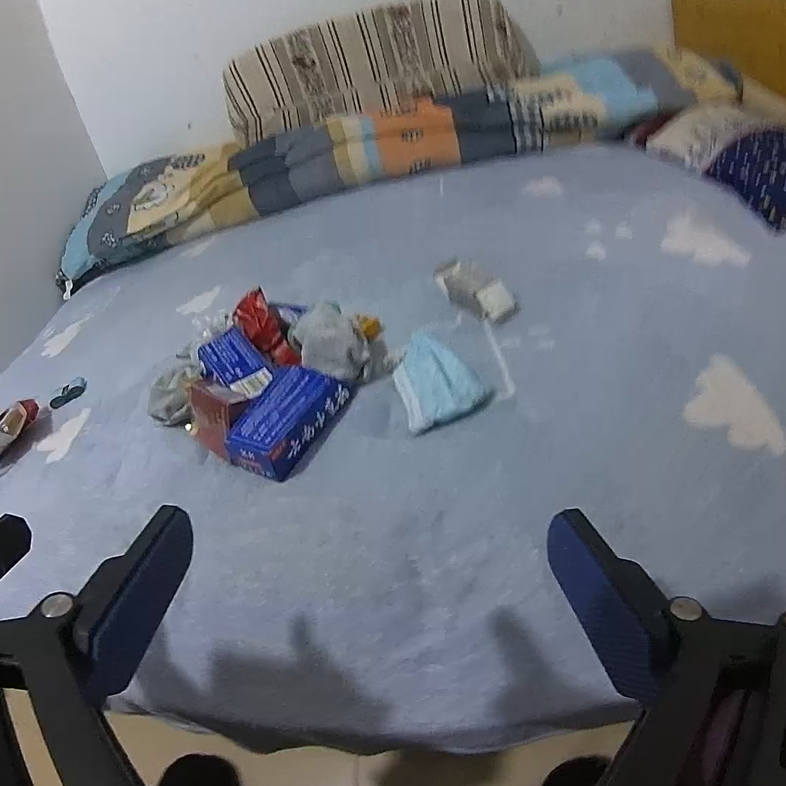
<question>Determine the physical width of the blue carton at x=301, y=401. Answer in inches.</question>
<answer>2.2 inches.</answer>
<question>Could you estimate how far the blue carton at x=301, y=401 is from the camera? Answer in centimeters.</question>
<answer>35.5 centimeters.</answer>
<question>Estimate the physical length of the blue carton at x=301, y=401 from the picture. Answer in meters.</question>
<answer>0.100 meters.</answer>
